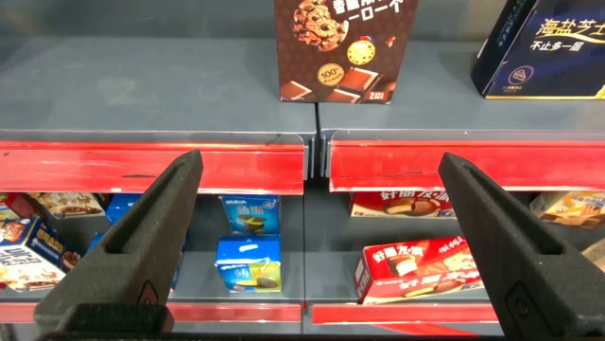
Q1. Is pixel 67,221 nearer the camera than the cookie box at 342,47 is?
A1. no

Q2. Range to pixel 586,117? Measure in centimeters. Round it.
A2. about 23 cm

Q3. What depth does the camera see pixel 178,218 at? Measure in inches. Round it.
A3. about 4 in

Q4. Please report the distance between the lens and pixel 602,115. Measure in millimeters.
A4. about 227 mm

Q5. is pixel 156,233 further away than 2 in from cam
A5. yes

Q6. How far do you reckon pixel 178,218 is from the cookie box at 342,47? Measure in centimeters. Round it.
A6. about 16 cm

